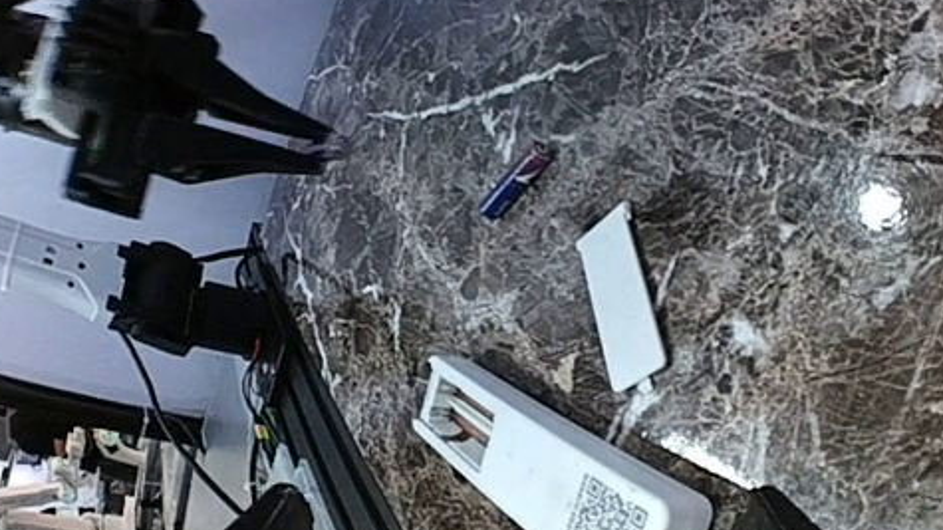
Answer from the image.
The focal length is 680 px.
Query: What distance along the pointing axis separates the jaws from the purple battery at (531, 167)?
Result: 196 millimetres
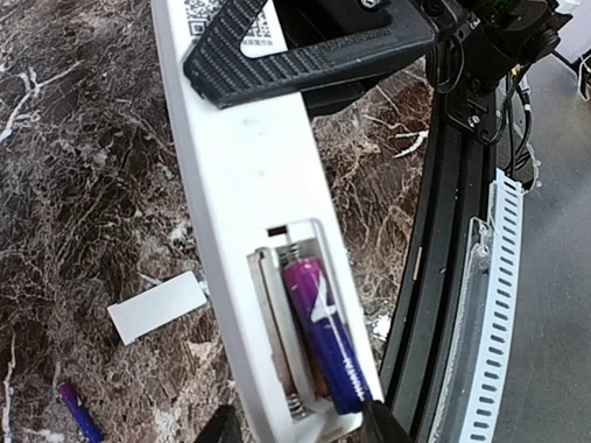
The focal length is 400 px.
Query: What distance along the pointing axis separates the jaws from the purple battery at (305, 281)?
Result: 20 millimetres
